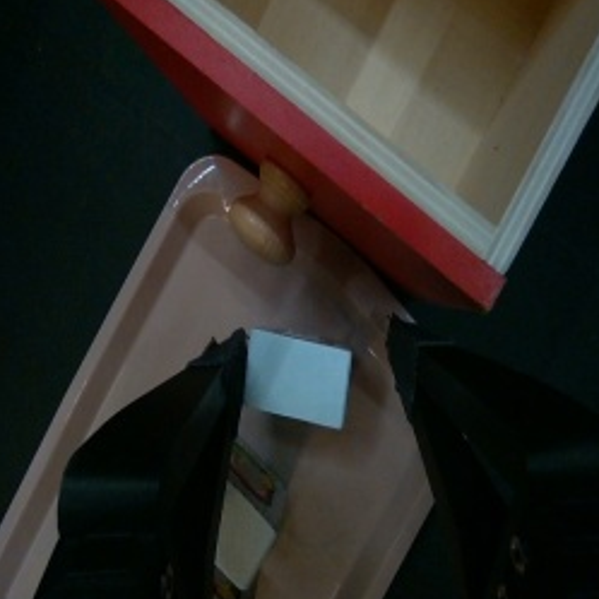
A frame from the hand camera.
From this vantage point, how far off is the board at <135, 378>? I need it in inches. It's about 7.3in away.
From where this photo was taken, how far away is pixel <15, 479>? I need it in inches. Somewhere near 7.4in.
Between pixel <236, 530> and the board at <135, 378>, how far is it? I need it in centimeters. Roughly 7.8cm in a straight line.
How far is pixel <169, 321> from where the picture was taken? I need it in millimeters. The camera is 184mm from pixel <169, 321>.
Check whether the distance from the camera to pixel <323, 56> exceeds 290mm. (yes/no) No.
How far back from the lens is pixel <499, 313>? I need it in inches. Depth: 6.8in.
